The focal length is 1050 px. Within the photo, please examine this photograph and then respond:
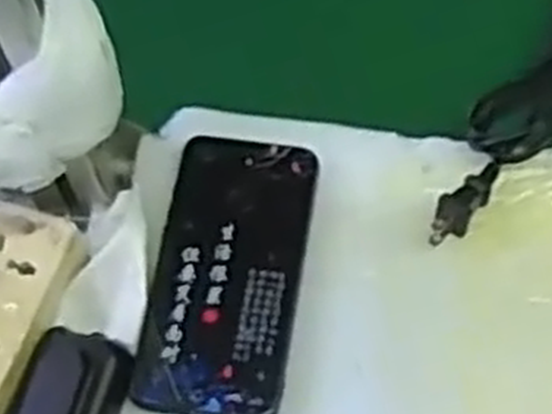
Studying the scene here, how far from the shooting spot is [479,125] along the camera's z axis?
1.873 feet

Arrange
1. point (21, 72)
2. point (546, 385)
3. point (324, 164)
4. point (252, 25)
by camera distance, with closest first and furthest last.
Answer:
1. point (21, 72)
2. point (546, 385)
3. point (324, 164)
4. point (252, 25)

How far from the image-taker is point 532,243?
560 mm

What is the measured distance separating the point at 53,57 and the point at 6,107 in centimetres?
3.1

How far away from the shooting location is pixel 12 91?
1.532 feet

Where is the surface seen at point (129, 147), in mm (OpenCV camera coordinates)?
(-80, -33, 582)

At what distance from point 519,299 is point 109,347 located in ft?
0.70

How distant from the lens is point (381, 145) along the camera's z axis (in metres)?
0.59

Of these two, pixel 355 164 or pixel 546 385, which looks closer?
pixel 546 385

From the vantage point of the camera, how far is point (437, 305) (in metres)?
0.55

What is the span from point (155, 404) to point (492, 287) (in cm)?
18.5

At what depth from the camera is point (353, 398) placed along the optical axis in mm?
519

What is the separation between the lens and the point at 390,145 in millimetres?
588

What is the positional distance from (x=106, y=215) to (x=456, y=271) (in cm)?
19.3

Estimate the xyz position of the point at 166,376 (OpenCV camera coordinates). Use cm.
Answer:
(-5.5, 8.5, 52.3)

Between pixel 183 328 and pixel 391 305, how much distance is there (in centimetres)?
10.8

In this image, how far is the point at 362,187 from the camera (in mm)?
573

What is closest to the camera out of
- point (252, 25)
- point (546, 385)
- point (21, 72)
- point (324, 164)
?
point (21, 72)

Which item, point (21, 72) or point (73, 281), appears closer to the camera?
point (21, 72)

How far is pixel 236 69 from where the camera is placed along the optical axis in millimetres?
821

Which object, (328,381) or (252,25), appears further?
(252,25)

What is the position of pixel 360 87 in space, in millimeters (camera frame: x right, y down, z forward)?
(66, -93, 826)

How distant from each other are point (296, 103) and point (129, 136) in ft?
0.87
